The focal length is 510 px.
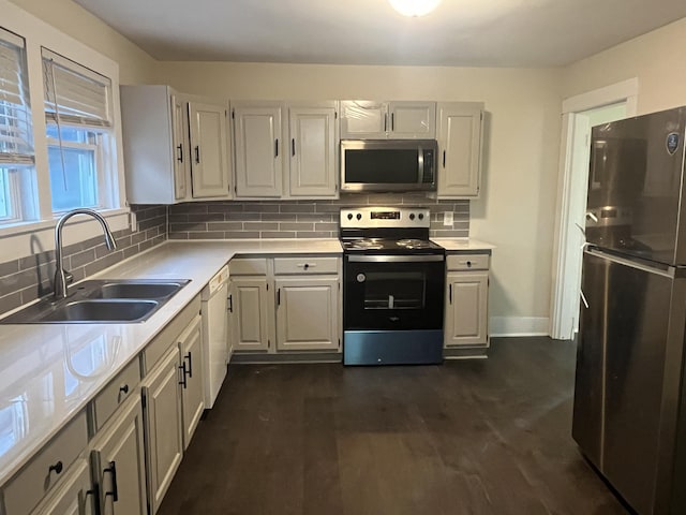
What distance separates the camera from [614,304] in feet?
7.40

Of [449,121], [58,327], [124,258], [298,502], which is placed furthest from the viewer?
[449,121]

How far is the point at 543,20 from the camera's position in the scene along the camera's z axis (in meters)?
2.92

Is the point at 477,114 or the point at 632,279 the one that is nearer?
the point at 632,279

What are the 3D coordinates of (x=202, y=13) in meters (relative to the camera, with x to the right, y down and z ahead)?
(-0.77, -1.33, 2.80)

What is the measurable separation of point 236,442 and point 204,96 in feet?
8.10

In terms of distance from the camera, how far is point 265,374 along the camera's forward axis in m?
3.66

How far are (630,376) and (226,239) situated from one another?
307 centimetres

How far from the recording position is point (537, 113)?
4.27 metres

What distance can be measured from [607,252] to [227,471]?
6.75ft

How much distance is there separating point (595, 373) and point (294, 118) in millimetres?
2623

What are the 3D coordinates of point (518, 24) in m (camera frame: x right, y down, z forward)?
(1.02, -1.35, 2.98)

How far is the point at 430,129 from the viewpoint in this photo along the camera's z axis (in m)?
3.89

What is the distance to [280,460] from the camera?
2.57m

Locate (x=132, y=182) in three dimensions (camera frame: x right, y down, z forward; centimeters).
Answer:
(-136, -48, 330)

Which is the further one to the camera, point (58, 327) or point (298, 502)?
point (298, 502)

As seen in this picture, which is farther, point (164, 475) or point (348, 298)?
point (348, 298)

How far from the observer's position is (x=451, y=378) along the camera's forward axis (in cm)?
361

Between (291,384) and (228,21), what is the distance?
7.56 feet

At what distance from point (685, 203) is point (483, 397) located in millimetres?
1863

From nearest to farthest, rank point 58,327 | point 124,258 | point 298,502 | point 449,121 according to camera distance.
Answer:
1. point 58,327
2. point 298,502
3. point 124,258
4. point 449,121

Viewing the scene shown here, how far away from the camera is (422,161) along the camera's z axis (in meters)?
3.84

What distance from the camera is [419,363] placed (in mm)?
3832
